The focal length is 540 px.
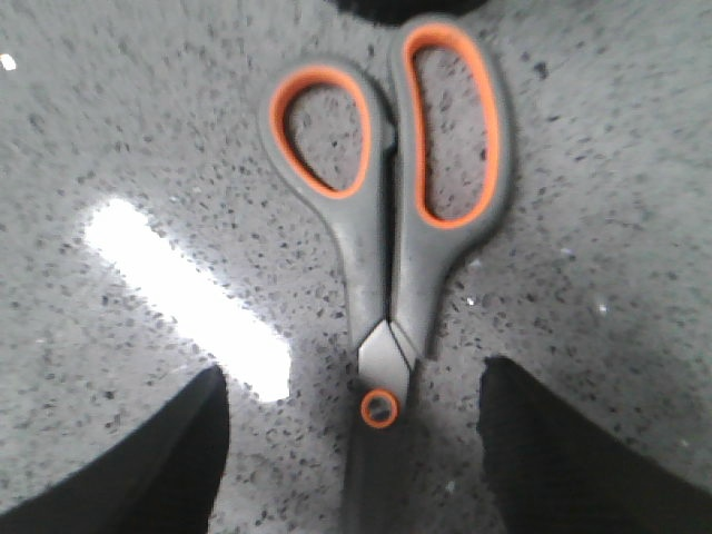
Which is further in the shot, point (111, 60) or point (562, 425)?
point (111, 60)

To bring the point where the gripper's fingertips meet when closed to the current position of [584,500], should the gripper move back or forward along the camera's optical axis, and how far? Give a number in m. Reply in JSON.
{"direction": "back", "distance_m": 0.048}

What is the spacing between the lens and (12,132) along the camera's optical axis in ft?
0.619

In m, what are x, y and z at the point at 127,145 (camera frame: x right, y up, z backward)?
(-0.078, 0.037, -0.185)

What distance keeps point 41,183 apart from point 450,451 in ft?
0.524

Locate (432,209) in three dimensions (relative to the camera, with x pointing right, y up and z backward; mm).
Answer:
(23, 15, -175)

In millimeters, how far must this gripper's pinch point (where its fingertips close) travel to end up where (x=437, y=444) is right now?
60

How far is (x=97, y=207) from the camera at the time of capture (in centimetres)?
18.3

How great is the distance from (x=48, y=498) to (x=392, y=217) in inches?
4.69

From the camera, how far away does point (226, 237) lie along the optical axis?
178 mm

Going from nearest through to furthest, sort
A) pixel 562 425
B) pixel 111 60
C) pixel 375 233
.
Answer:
pixel 562 425 < pixel 375 233 < pixel 111 60

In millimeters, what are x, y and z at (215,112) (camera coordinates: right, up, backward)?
(-49, 48, -184)

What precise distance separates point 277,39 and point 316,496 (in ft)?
0.486

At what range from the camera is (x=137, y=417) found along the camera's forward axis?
17.3cm

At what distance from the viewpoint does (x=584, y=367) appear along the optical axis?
0.165 metres

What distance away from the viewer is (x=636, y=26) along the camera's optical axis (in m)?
0.177

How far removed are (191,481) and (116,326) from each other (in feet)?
0.341

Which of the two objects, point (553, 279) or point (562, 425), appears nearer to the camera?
point (562, 425)

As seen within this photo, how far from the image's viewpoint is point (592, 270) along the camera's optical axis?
168mm

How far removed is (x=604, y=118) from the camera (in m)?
0.174

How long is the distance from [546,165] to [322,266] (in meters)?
0.078

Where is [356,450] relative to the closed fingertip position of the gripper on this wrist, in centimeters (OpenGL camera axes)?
(-0.2, -2.6, -4.5)

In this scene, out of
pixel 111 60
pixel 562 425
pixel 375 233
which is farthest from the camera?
pixel 111 60

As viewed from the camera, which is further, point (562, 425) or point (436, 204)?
point (436, 204)

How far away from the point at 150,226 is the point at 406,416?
0.103 meters

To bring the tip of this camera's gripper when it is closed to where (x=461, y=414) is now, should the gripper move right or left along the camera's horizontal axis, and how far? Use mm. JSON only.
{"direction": "right", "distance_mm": 30}

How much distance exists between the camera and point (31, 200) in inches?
7.28
